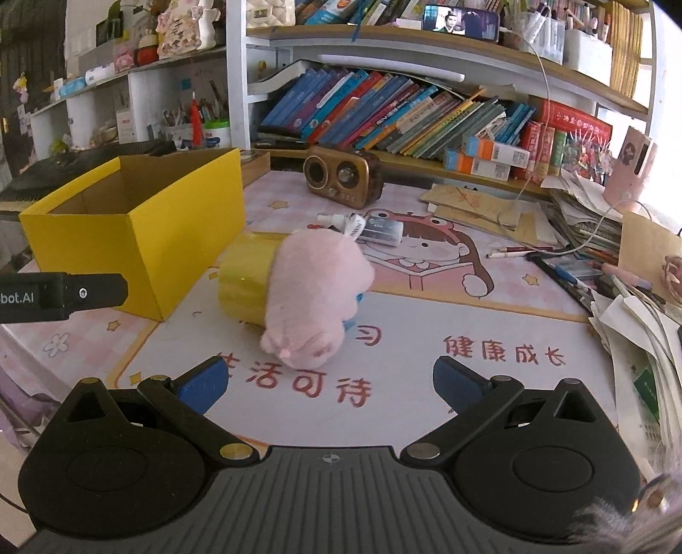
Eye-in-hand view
closer one (pixel column 186, row 160, pixel column 480, row 414): Pixel column 480, row 414.
measured distance pixel column 261, row 275 to pixel column 186, row 160: 282 millimetres.
pixel column 124, row 376 observed depth: 230 millimetres.
pixel column 466, row 388 z-depth: 98 millimetres.
pixel column 377, row 312 range from camera: 312 millimetres.
pixel column 480, row 414 → pixel column 377, row 312 length: 245 millimetres.
pixel column 261, row 275 observed depth: 236 millimetres.
